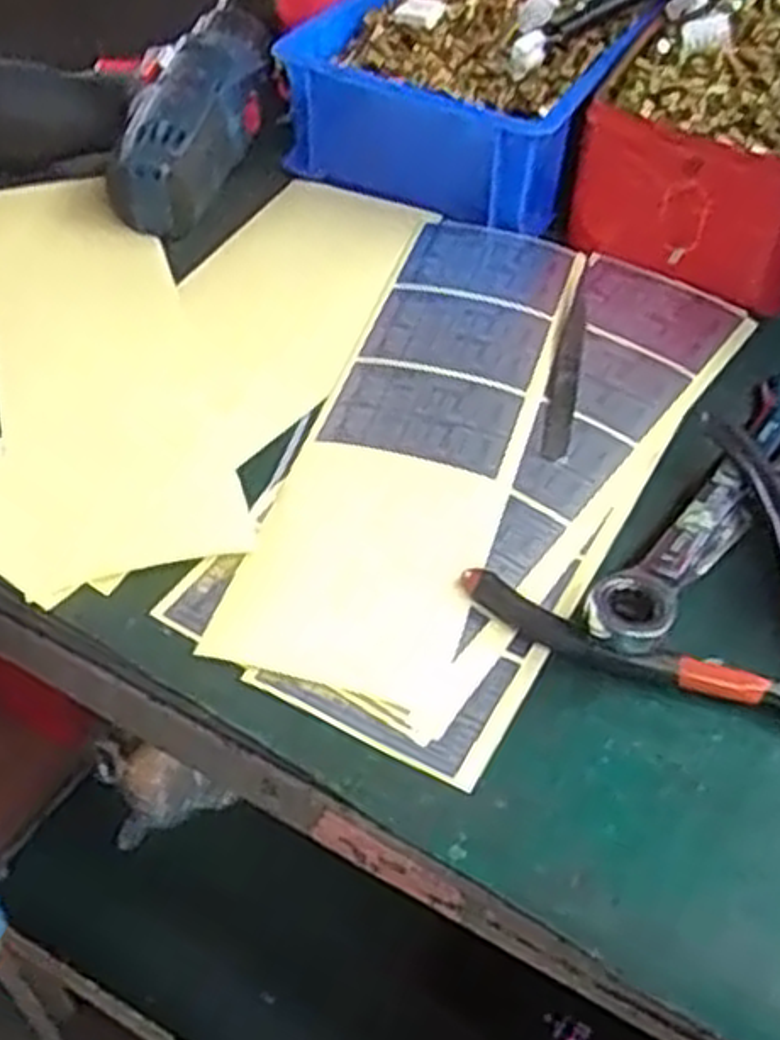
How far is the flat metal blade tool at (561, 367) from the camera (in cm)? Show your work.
Edges: (578, 294), (550, 462)
Actual size across the line of sight ≈ 7.2 cm
Size in the image = √((578 - 550)² + (462 - 294)²) = 170 px
Focal length ≈ 1130 px
Depth = focal length · actual size / size in the image = 1130 · 7.2 / 170 = 47.9 cm
